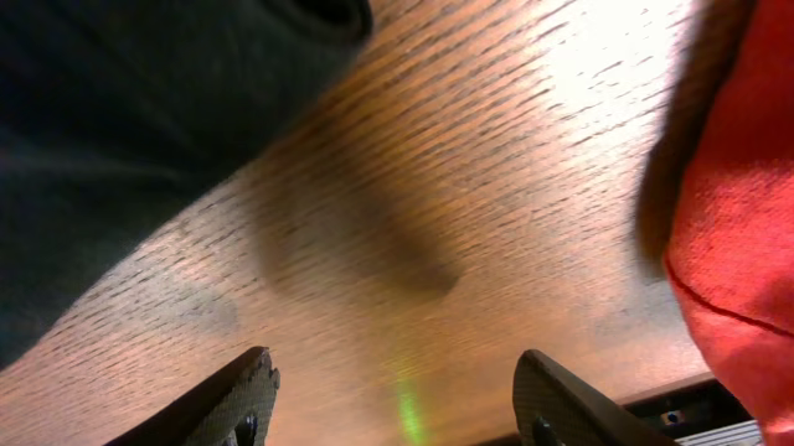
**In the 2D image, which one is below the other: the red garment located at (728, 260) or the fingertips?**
The fingertips.

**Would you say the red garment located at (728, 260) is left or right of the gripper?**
Right.

